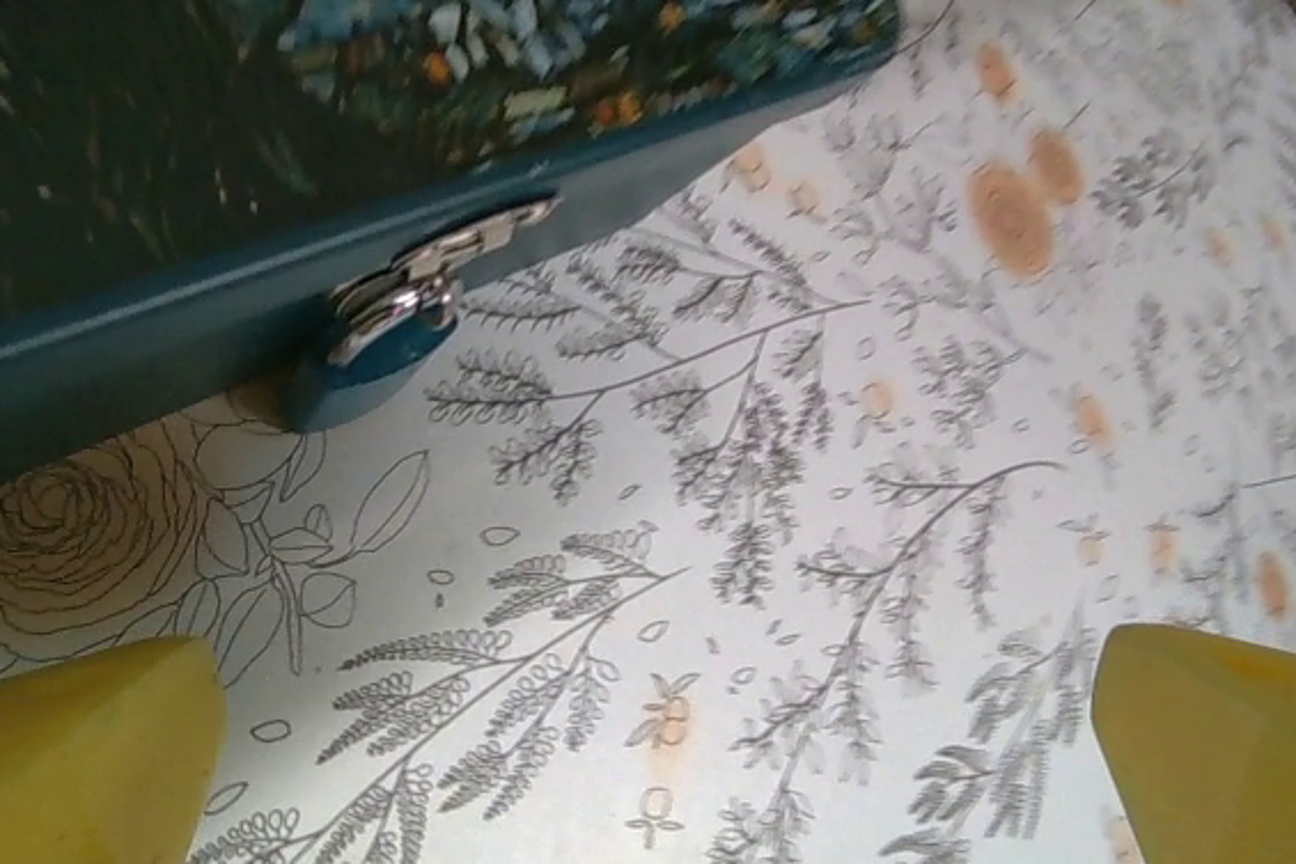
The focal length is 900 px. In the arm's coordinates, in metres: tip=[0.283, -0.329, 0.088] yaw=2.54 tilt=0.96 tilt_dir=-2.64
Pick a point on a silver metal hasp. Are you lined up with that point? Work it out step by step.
Silver metal hasp: pixel (432, 264)
Going straight down, the gripper lands at: (430, 680)
Error right in the picture ~ -0.024 m
Error up in the picture ~ 0.046 m
Picture right, in the arm's axes = (cos(yaw), sin(yaw)) = (cos(2.54), sin(2.54)) = (-0.824, 0.566)
Picture up, in the arm's axes = (-sin(yaw), cos(yaw)) = (-0.566, -0.824)
Move = error right * picture right + error up * picture up = -0.024 * (-0.824, 0.566) + 0.046 * (-0.566, -0.824) = (-0.006, -0.051) m
New position = tip + move = (0.283, -0.329) + (-0.006, -0.051) = (0.277, -0.380) m
Length of the move = sqrt((-0.006)**2 + (-0.051)**2) = 0.051 m
Lined up (within 0.02 m)? 0.051 >= 0.02, so no
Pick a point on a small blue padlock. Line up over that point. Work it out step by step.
Small blue padlock: pixel (370, 367)
Going straight down, the gripper lands at: (430, 680)
Error right in the picture ~ -0.022 m
Error up in the picture ~ 0.043 m
Picture right, in the arm's axes = (cos(yaw), sin(yaw)) = (cos(2.54), sin(2.54)) = (-0.824, 0.566)
Picture up, in the arm's axes = (-sin(yaw), cos(yaw)) = (-0.566, -0.824)
Move = error right * picture right + error up * picture up = -0.022 * (-0.824, 0.566) + 0.043 * (-0.566, -0.824) = (-0.006, -0.048) m
New position = tip + move = (0.283, -0.329) + (-0.006, -0.048) = (0.277, -0.377) m
Length of the move = sqrt((-0.006)**2 + (-0.048)**2) = 0.048 m
Already lined up (within 0.02 m)? 0.048 >= 0.02, so no
